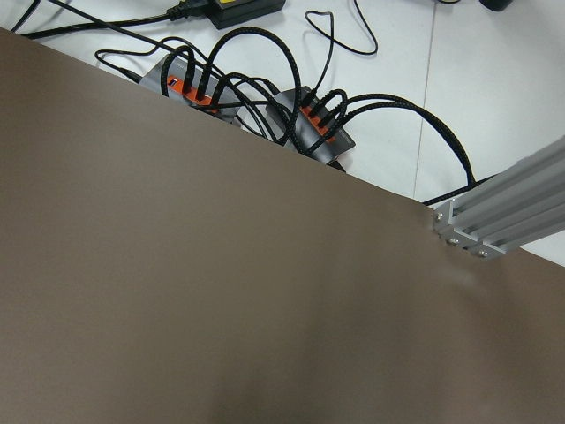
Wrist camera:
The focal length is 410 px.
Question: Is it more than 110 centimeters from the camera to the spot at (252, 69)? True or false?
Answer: False

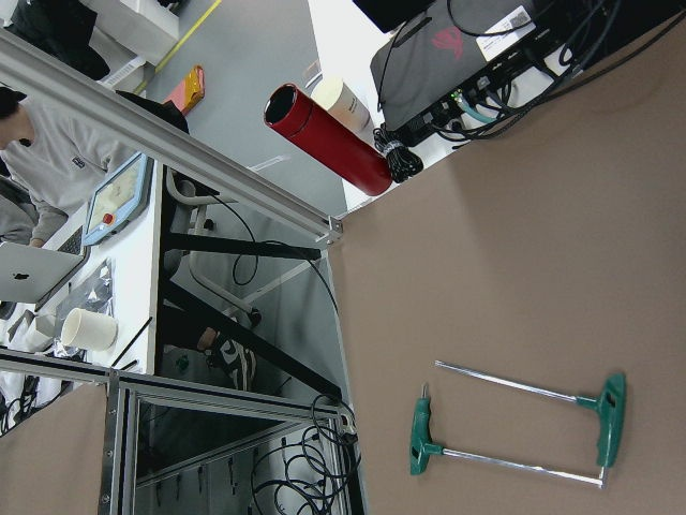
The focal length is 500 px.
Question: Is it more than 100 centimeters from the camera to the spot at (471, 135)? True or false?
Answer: False

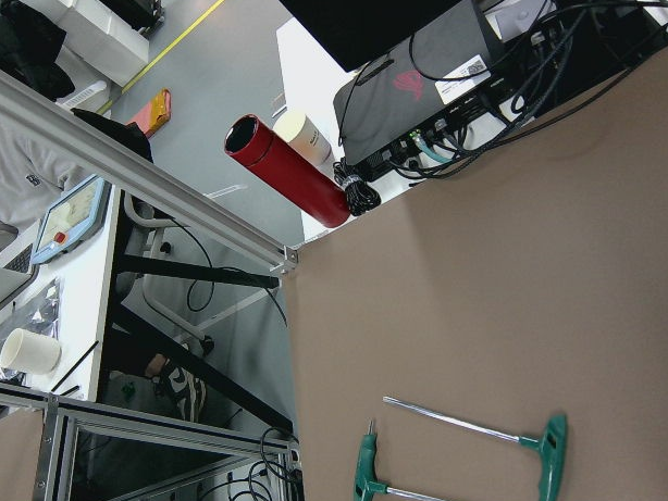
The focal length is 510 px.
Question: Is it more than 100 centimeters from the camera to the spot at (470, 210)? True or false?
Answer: False

